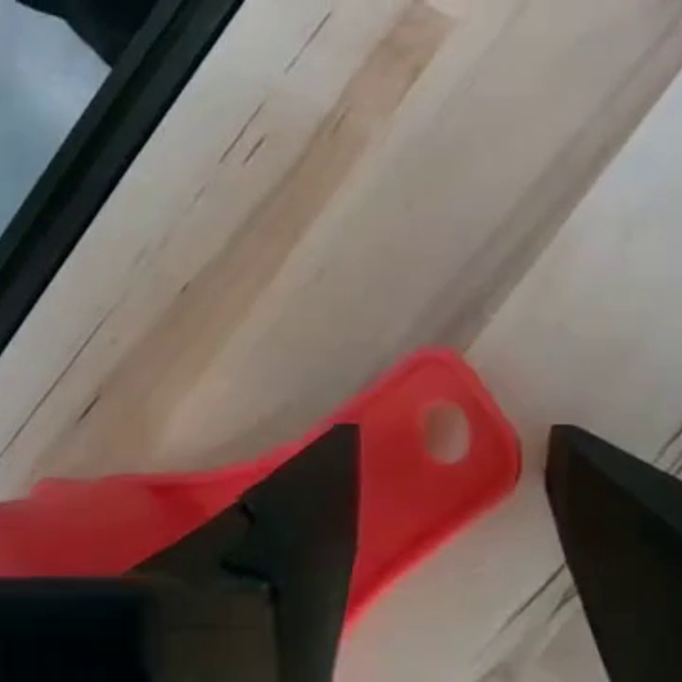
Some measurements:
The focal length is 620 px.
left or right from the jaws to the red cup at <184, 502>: left
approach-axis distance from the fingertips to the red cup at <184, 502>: 1.0 cm
